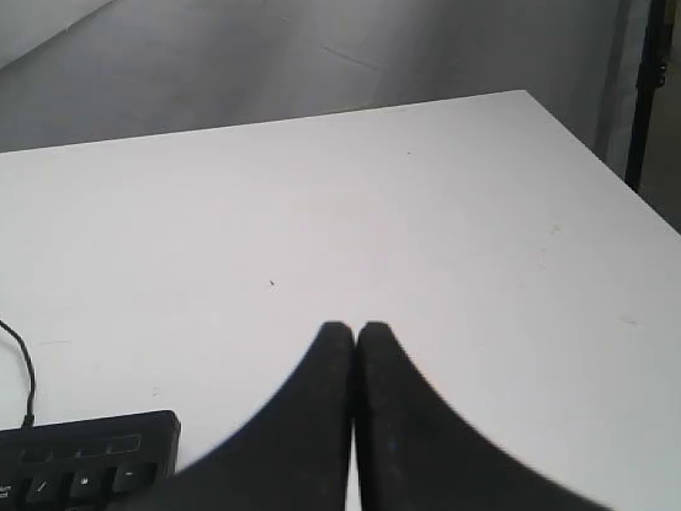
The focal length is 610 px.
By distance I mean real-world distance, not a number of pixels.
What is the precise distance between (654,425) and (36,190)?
552mm

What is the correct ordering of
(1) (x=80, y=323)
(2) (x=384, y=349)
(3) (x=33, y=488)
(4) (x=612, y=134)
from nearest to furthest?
(2) (x=384, y=349)
(3) (x=33, y=488)
(1) (x=80, y=323)
(4) (x=612, y=134)

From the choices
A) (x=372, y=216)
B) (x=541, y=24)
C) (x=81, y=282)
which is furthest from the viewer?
(x=541, y=24)

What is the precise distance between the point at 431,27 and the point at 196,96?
1.213 ft

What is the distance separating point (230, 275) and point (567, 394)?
244 millimetres

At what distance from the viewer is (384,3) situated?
0.863 m

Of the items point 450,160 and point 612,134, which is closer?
point 450,160

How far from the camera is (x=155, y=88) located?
908mm

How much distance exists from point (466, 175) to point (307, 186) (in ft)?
0.482

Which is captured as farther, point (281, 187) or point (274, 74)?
point (274, 74)

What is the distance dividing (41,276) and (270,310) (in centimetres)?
19.0

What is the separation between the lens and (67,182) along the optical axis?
1.968 ft

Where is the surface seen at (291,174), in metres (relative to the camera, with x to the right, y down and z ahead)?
(-0.047, -0.078, 0.581)

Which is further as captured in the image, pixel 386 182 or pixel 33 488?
pixel 386 182

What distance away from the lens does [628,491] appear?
0.294 m

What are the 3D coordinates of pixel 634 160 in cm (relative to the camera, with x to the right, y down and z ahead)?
(50.5, -16.3, 103.8)

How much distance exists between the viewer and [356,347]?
0.104 meters

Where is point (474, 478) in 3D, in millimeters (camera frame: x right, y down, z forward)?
(14, 23, 64)

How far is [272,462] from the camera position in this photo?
6.8cm

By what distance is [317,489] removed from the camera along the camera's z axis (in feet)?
0.199

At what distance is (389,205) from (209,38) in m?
0.502

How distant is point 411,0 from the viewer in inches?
33.99

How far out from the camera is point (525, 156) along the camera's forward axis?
1.897 feet
